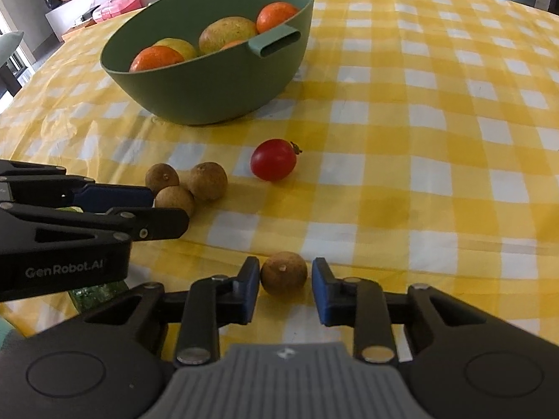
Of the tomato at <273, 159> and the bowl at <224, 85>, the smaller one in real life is the tomato.
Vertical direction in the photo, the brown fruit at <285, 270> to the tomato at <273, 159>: up.
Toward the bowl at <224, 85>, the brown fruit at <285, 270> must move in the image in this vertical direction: up.
